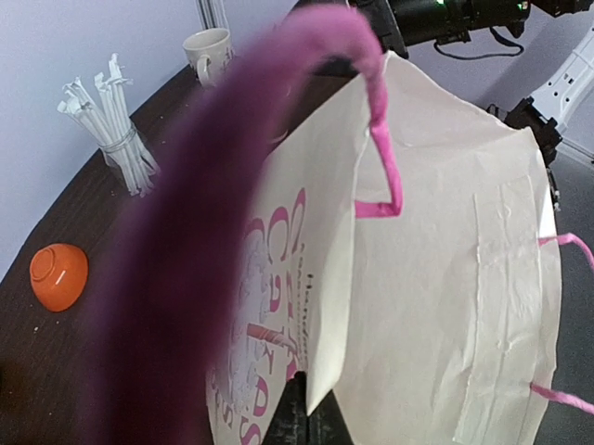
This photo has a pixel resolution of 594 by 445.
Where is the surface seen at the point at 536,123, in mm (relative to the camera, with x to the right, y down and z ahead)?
(312, -146, 325)

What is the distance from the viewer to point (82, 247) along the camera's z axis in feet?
1.42

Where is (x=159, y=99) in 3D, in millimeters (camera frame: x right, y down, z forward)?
(-339, -305, 622)

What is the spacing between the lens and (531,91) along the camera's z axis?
0.48 meters

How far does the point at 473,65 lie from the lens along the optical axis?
0.50m

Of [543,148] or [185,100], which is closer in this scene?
[543,148]

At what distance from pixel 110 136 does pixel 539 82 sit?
759mm

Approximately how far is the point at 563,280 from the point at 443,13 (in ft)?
1.37

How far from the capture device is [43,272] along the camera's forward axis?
1.157 feet

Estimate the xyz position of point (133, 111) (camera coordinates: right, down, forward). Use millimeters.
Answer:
(-402, -279, 614)

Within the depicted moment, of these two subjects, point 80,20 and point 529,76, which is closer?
point 80,20

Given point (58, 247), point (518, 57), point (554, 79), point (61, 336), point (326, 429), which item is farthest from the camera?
point (518, 57)

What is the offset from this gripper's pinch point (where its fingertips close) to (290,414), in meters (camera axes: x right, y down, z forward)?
(-0.005, -0.006, -0.024)

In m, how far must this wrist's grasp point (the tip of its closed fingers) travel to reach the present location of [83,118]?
0.39

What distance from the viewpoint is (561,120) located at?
297 mm

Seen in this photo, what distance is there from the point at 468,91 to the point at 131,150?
0.65 meters

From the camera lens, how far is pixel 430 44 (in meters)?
0.51

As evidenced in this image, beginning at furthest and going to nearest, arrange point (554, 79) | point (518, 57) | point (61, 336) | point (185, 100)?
point (185, 100), point (518, 57), point (61, 336), point (554, 79)

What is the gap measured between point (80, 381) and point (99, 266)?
18.0cm

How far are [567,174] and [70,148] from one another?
99.4 centimetres

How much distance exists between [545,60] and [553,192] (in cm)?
25.8

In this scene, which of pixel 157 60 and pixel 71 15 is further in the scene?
pixel 157 60

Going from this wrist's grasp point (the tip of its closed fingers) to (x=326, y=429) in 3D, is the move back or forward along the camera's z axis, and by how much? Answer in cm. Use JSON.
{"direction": "back", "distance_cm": 3.1}

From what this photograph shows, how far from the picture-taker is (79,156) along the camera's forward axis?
52.3cm

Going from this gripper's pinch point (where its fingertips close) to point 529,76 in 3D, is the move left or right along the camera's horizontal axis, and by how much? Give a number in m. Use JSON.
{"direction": "right", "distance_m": 0.443}

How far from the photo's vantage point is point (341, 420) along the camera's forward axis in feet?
0.22

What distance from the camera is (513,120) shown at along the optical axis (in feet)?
1.15
